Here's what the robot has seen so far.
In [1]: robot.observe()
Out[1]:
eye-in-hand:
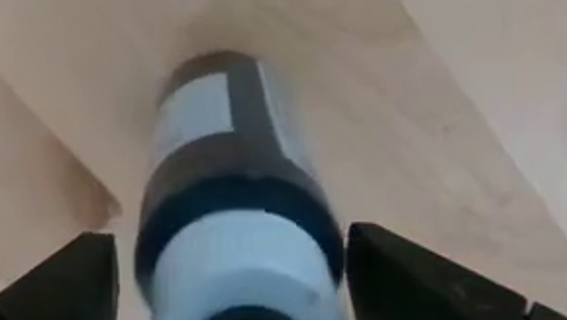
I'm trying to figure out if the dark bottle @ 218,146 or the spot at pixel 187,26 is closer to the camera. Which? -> dark bottle @ 218,146
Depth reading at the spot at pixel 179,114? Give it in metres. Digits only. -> 0.128
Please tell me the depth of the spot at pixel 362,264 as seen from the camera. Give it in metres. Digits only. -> 0.103
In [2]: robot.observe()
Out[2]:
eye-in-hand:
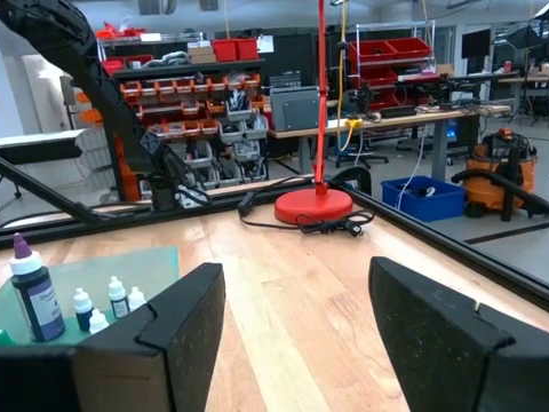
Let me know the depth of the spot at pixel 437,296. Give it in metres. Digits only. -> 0.079
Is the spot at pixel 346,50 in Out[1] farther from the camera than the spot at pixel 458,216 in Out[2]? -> No.
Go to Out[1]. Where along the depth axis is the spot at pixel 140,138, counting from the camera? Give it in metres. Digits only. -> 0.169
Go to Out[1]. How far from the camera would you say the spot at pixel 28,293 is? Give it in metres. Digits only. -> 0.073
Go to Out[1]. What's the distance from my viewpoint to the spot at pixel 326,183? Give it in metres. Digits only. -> 0.183
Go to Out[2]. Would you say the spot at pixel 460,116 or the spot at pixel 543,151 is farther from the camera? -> spot at pixel 543,151
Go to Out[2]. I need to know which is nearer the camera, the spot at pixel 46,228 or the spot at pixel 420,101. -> spot at pixel 46,228
